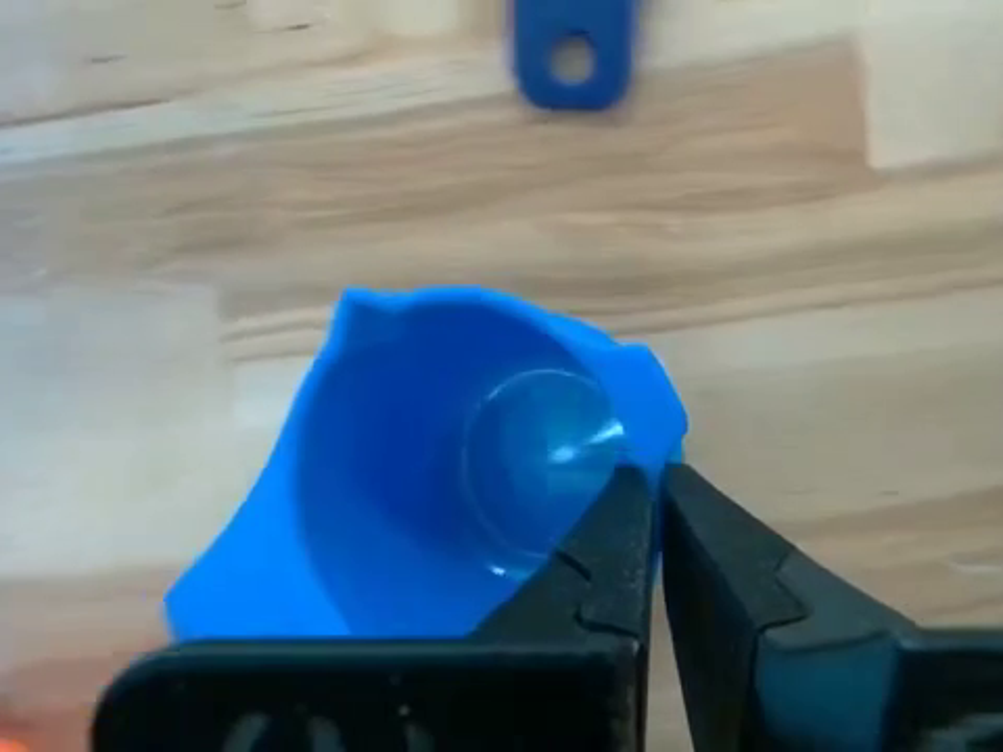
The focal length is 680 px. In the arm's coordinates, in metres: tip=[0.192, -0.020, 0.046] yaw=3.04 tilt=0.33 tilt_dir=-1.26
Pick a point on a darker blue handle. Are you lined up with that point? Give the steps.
Darker blue handle: pixel (607, 38)
Going straight down, the gripper lands at: (668, 436)
Error right in the picture: about -0.015 m
Error up in the picture: about 0.095 m
Picture right, in the arm's axes = (cos(yaw), sin(yaw)) = (cos(3.04), sin(3.04)) = (-0.995, 0.101)
Picture up, in the arm's axes = (-sin(yaw), cos(yaw)) = (-0.101, -0.995)
Move = error right * picture right + error up * picture up = -0.015 * (-0.995, 0.101) + 0.095 * (-0.101, -0.995) = (0.005, -0.096) m
Goal = tip + move = (0.192, -0.020) + (0.005, -0.096) = (0.197, -0.116) m
Distance to move = sqrt(0.005^2 + (-0.096)^2) = 0.096 m
Lined up (within 0.02 m)? 0.096 >= 0.02, so no
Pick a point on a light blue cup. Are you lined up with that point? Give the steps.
Light blue cup: pixel (477, 406)
Going straight down, the gripper lands at: (668, 436)
Error right in the picture: about -0.039 m
Error up in the picture: about 0.010 m
Picture right, in the arm's axes = (cos(yaw), sin(yaw)) = (cos(3.04), sin(3.04)) = (-0.995, 0.101)
Picture up, in the arm's axes = (-sin(yaw), cos(yaw)) = (-0.101, -0.995)
Move = error right * picture right + error up * picture up = -0.039 * (-0.995, 0.101) + 0.010 * (-0.101, -0.995) = (0.038, -0.014) m
Goal = tip + move = (0.192, -0.020) + (0.038, -0.014) = (0.230, -0.034) m
Distance to move = sqrt(0.038^2 + (-0.014)^2) = 0.040 m
Lined up (within 0.02 m)? 0.040 >= 0.02, so no
